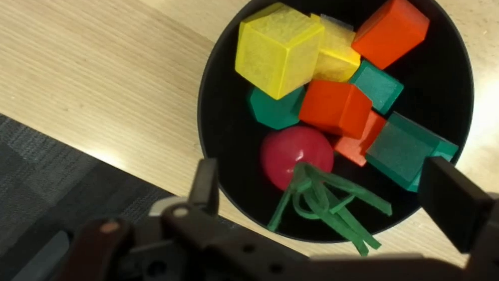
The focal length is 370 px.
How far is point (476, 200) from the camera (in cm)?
12.5
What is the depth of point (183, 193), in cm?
31.3
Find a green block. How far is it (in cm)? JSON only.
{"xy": [406, 149], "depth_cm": 23.7}
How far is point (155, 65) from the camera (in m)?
0.29
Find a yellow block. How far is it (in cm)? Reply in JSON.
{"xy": [278, 50], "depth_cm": 20.2}
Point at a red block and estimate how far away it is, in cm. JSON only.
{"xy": [334, 106], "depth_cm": 22.8}
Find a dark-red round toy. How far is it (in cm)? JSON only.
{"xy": [289, 154], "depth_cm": 25.5}
